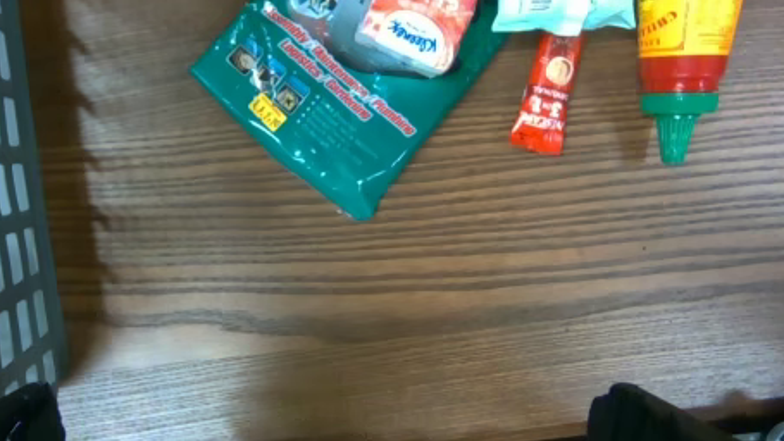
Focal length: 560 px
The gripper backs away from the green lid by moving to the left.
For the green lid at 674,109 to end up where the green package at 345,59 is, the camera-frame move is 0.191 m to the left, 0.029 m up and 0.003 m forward.
